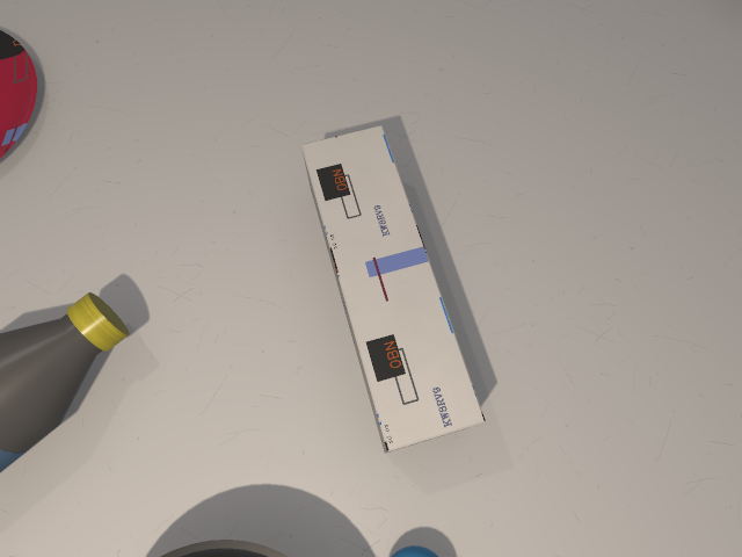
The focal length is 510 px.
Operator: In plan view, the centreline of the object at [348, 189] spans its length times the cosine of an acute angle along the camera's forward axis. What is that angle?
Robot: around 16°
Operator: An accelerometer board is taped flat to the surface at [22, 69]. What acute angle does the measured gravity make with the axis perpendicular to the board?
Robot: around 24°
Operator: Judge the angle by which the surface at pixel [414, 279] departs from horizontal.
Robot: around 0°
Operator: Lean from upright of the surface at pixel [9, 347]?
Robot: around 61°
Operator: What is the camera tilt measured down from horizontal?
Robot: around 71°
